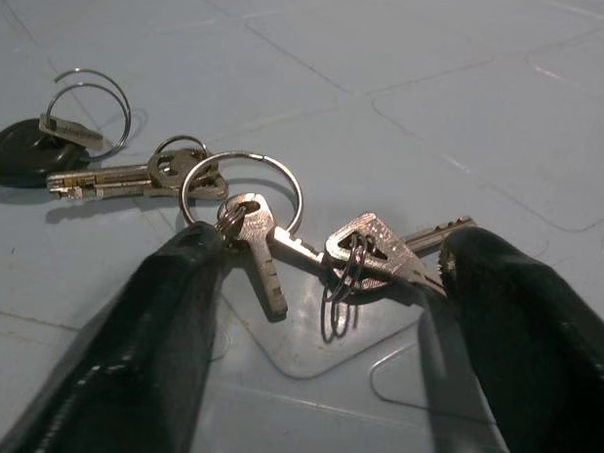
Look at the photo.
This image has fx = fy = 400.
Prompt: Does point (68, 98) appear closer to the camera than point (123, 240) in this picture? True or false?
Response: False

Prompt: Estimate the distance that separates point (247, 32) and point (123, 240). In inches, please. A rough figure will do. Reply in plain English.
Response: Point (247, 32) and point (123, 240) sit about 6 inches from each other.

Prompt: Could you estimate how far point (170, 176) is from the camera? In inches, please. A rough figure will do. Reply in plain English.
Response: From the viewpoint of this photo, point (170, 176) is 5 inches away.

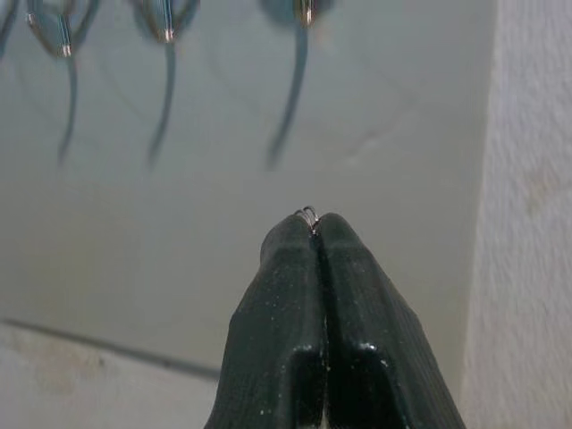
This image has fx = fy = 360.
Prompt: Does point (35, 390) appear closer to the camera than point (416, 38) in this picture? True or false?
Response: False

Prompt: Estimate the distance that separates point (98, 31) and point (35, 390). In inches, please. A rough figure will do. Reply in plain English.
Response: Point (98, 31) and point (35, 390) sit about 8 inches from each other.

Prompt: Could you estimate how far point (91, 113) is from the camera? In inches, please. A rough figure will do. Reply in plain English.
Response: From the viewpoint of this photo, point (91, 113) is 7 inches away.

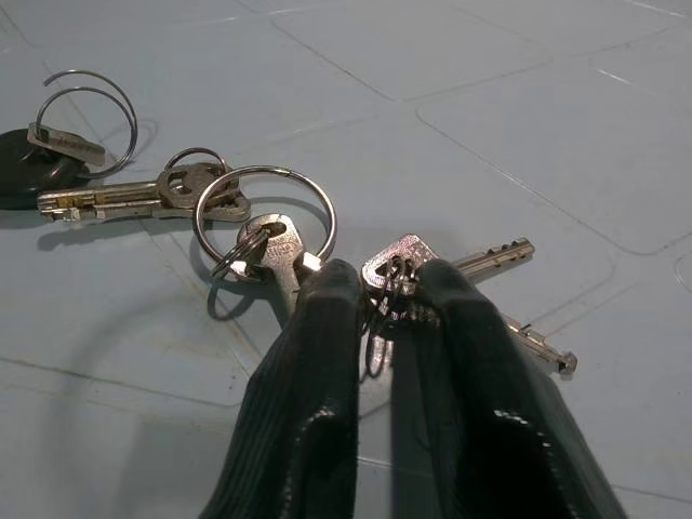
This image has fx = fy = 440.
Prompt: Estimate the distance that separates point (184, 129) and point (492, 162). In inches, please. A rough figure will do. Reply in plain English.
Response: Point (184, 129) and point (492, 162) sit about 4 inches from each other.

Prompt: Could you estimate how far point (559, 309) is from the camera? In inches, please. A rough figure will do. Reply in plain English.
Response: From the viewpoint of this photo, point (559, 309) is 5 inches away.

